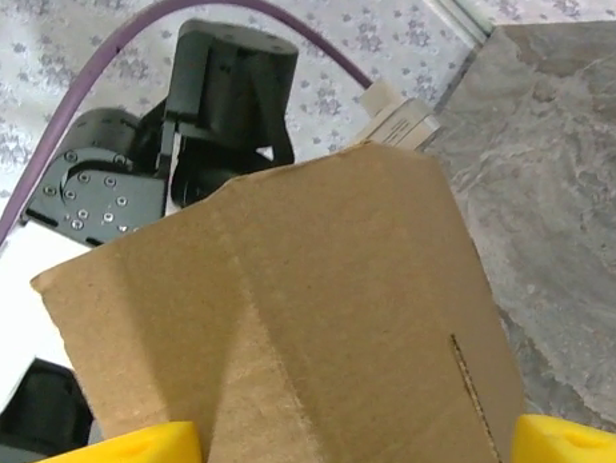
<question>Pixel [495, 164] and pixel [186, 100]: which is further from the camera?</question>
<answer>pixel [495, 164]</answer>
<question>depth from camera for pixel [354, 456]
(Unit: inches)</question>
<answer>3.5</answer>
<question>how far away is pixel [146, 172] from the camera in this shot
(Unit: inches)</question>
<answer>12.4</answer>
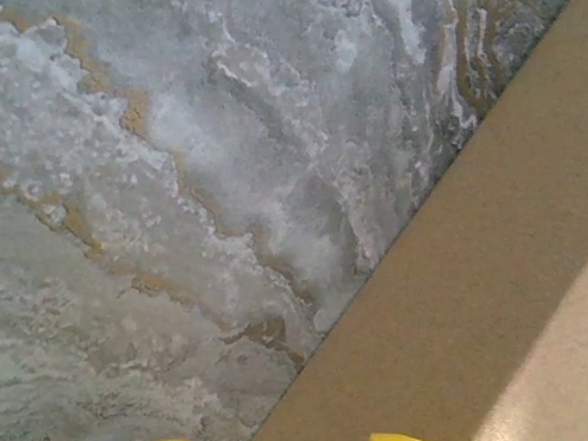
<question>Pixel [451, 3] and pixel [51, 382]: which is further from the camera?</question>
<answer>pixel [451, 3]</answer>
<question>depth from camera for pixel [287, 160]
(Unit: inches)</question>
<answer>4.1</answer>
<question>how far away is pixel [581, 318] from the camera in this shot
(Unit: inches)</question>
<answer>4.0</answer>
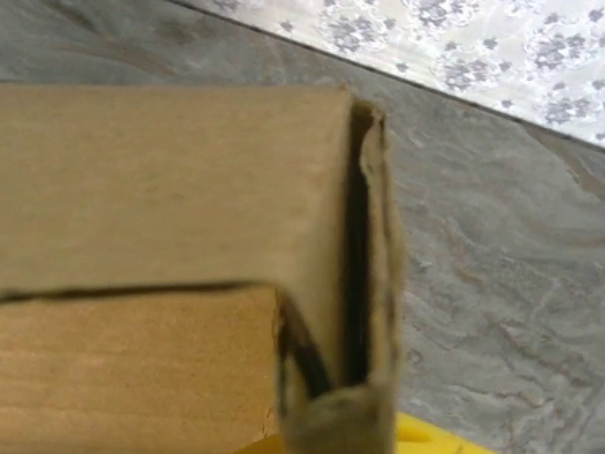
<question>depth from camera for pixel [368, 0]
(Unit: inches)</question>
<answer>17.6</answer>
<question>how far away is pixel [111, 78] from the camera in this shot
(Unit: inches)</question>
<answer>18.0</answer>
